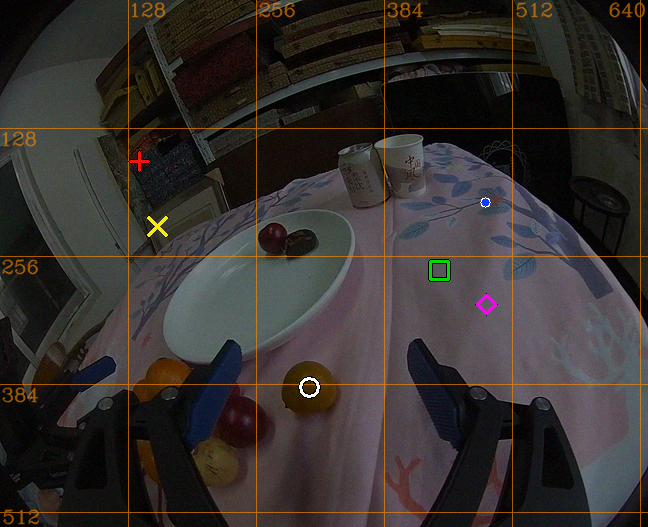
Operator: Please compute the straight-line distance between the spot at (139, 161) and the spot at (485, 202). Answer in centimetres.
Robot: 178.5
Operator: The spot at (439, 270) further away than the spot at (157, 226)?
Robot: no
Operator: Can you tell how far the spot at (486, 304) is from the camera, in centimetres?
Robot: 16.2
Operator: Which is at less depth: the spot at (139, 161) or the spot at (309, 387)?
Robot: spot at (309, 387)
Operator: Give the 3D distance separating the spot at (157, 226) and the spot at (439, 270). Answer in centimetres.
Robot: 158.0
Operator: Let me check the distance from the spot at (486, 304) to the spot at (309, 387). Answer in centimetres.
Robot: 14.3
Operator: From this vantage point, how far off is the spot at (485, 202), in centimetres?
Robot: 24.8
